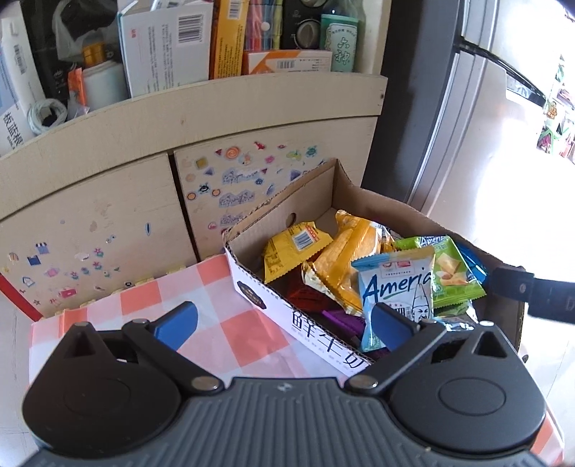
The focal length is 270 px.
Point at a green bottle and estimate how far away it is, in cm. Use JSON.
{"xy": [342, 17], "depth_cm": 23.3}
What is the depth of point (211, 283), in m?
0.31
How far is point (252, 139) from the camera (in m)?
0.26
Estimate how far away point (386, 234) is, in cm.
27.7
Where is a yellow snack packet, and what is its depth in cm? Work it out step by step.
Position in the image: (288, 248)
Edges: (264, 264), (319, 229)
Size in pixels = √((319 − 264)² + (264 − 229)²) = 65 px
Real size ≈ 6.1 cm
Distance = focal length × real size / size in pixels = 270 × 6.1 / 65 = 25.3 cm
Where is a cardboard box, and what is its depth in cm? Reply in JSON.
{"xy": [164, 44], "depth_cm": 15.7}
